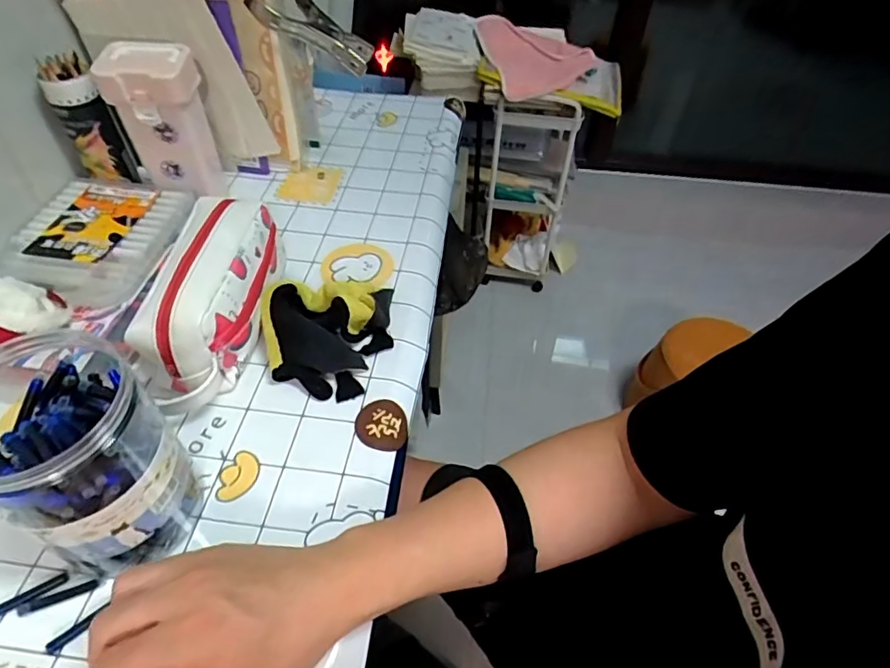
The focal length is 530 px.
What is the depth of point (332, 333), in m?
0.472
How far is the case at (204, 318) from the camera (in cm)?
47.9
